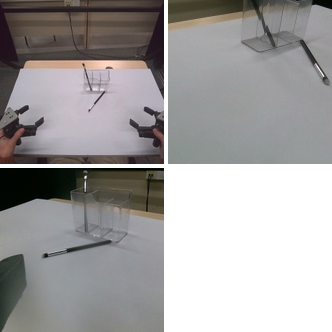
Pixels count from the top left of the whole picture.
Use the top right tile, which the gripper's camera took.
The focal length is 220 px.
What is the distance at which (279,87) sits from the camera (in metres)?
0.304

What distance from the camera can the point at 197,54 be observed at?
0.360m

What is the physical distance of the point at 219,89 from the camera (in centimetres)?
28.6

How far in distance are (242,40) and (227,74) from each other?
11.6 centimetres

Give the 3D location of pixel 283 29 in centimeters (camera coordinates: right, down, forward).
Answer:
(6.0, -9.5, 39.3)

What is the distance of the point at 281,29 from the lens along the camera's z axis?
389 mm

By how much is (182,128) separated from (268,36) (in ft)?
0.734

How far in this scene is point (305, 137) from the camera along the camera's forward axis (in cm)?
23.3

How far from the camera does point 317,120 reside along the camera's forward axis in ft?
0.841

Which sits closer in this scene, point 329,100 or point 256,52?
point 329,100

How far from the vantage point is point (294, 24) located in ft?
1.331

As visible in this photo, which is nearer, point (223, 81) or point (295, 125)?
point (295, 125)

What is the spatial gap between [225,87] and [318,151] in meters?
0.137

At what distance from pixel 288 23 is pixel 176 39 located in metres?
0.211

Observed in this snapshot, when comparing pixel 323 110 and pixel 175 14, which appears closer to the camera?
pixel 323 110

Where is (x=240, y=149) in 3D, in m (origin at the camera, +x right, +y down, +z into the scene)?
(-0.010, 0.065, 0.211)

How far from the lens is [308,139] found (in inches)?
9.09
